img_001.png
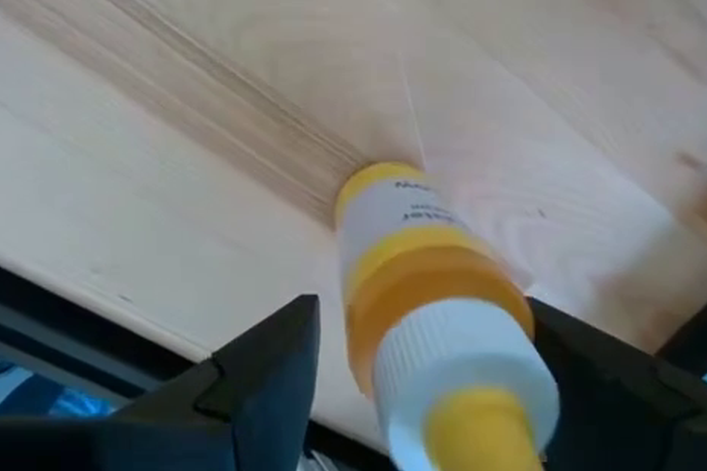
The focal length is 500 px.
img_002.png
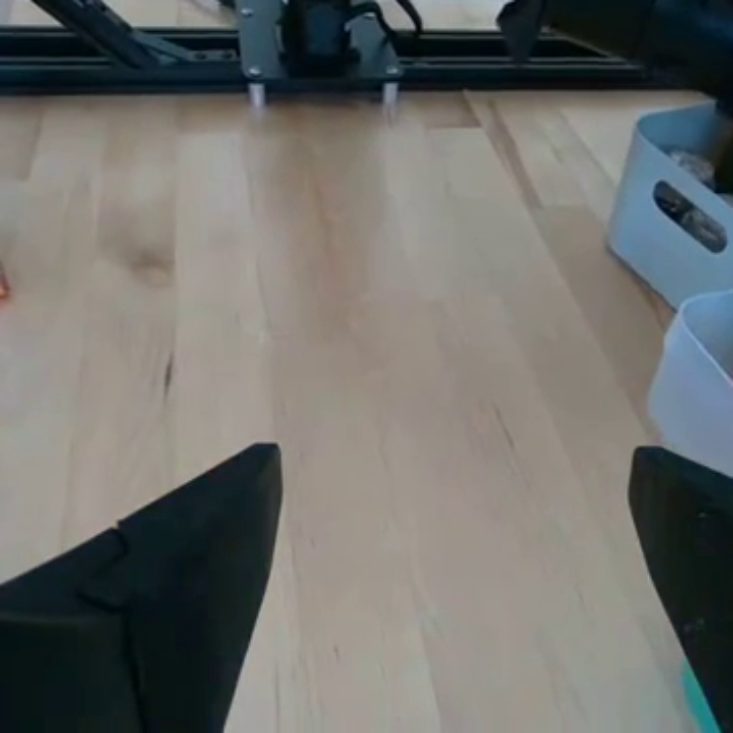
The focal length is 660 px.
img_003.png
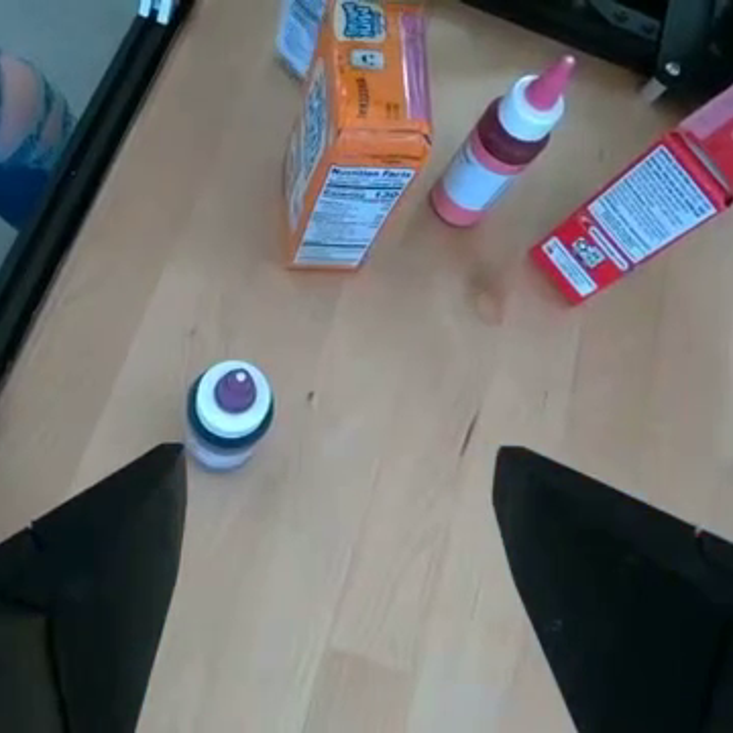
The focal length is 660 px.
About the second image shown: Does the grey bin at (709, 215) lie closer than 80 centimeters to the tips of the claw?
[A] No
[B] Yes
[B]
